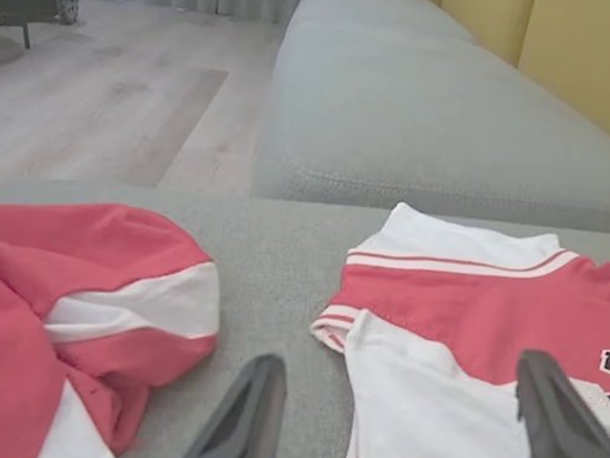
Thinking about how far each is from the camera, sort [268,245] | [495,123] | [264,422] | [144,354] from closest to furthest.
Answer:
[264,422]
[144,354]
[268,245]
[495,123]

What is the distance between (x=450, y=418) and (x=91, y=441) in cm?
13.9

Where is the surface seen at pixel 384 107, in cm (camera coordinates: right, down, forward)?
(10.6, -16.1, 79.0)

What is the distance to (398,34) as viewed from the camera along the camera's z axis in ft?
4.284

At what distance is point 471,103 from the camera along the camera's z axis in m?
0.839

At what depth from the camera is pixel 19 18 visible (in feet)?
7.463

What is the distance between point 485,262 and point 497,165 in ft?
1.033

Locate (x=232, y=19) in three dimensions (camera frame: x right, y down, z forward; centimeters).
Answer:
(-35.8, -105.5, 315.6)

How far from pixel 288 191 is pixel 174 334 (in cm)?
41.5

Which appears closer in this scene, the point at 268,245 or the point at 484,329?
the point at 484,329

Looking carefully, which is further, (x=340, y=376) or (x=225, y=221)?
(x=225, y=221)

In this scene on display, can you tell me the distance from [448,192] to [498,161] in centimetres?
8.8

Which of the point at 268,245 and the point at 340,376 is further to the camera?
the point at 268,245

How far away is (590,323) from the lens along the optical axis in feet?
1.055

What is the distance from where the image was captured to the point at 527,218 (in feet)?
2.116

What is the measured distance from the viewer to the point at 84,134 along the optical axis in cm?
155.0

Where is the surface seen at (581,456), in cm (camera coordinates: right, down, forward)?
(3.5, 2.9, 6.9)

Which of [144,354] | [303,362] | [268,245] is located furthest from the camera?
[268,245]

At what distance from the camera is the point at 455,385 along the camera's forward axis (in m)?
0.252

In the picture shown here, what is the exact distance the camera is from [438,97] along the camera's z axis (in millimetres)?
841

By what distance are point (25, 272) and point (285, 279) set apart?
138 mm

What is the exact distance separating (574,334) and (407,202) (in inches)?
13.46

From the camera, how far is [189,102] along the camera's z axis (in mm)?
1871
